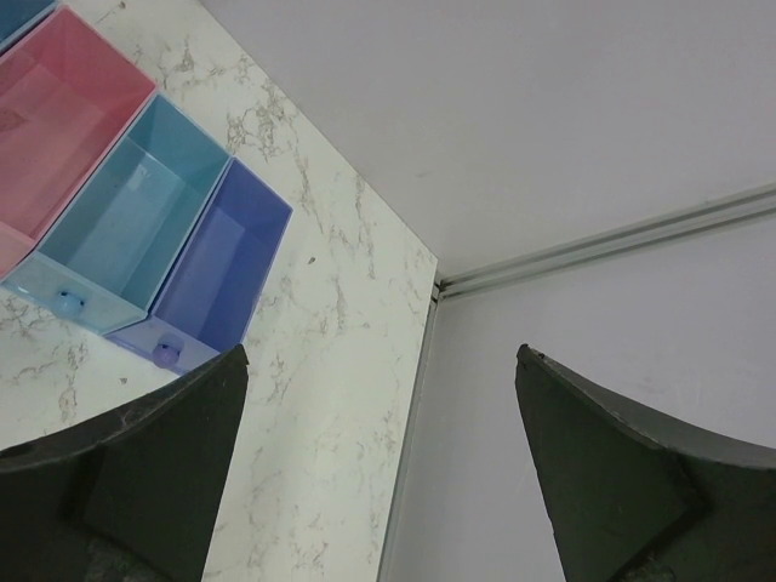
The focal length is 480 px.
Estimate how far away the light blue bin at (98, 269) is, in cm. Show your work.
True size: about 18.0 cm
Edges: (60, 316), (208, 136)
Size in pixels = sqrt((208 - 60)^2 + (316 - 136)^2) = 233 px
Distance = focal length * true size / size in pixels = 480 * 18.0 / 233 = 37.1 cm
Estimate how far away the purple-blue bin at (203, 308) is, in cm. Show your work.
True size: about 18.2 cm
Edges: (156, 363), (276, 196)
Size in pixels = sqrt((276 - 156)^2 + (363 - 196)^2) = 206 px
Distance = focal length * true size / size in pixels = 480 * 18.2 / 206 = 42.4 cm
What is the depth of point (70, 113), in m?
0.38
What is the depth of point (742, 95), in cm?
47.2
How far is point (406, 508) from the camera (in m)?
0.62
